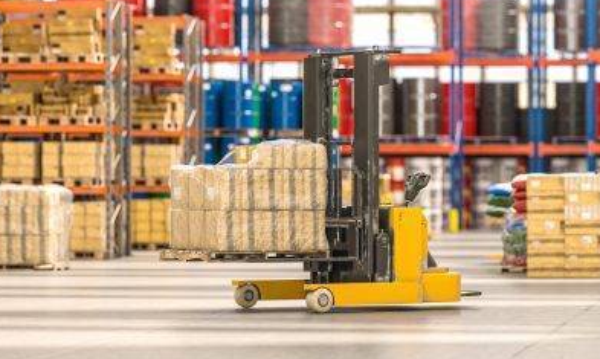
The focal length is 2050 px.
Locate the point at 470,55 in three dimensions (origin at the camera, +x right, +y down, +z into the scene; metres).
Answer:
(3.03, -2.19, 36.26)

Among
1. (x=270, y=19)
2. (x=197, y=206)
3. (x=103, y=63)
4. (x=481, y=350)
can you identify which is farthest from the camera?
(x=270, y=19)

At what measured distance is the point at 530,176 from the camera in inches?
849

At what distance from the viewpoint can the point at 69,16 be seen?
2733 cm

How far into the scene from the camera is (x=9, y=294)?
61.6 ft

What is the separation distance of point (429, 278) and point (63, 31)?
11066mm

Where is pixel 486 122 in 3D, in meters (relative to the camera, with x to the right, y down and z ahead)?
(3.32, -1.01, 36.55)

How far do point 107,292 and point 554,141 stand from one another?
18.8 m

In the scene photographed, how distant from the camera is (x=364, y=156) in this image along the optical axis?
16.1 meters

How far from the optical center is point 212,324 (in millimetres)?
14651

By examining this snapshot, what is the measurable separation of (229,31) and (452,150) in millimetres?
4501

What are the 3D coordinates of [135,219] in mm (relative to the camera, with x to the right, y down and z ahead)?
(-2285, 550, 28403)

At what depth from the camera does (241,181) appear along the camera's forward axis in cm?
1561

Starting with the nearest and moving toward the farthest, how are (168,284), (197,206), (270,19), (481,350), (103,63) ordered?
(481,350) → (197,206) → (168,284) → (103,63) → (270,19)

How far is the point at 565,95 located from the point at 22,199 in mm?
14804

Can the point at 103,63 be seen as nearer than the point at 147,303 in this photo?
No

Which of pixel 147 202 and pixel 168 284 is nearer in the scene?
pixel 168 284

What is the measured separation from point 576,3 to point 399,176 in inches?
171

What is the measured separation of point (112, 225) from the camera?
26339mm

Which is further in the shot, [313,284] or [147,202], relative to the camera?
[147,202]

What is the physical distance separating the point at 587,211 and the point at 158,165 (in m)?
8.38

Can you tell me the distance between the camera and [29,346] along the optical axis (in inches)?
501

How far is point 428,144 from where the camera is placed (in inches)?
1405
